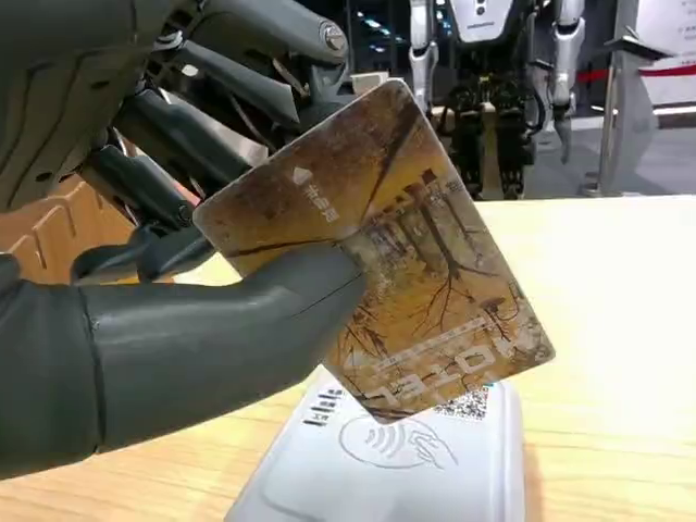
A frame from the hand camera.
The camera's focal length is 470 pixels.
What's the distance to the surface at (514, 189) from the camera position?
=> Seen from the camera, the surface at (514, 189) lies at a depth of 1929 millimetres.
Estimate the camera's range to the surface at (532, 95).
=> The scene depth at the surface at (532, 95) is 1744 millimetres.
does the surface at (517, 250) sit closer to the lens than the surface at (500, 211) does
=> Yes
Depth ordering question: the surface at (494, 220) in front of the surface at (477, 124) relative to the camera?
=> Yes
